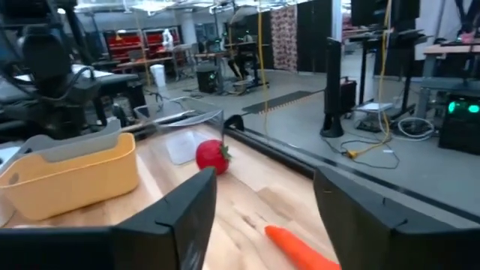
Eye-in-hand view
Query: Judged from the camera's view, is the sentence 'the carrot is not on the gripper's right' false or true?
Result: false
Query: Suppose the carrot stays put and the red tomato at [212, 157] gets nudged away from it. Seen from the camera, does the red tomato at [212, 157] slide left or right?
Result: left
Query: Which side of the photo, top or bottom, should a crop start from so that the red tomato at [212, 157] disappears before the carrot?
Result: top
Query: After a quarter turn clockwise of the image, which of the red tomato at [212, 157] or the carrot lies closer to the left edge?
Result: the carrot
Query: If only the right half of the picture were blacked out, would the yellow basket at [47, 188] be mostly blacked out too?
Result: no
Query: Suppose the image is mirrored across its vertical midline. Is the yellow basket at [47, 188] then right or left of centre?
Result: right
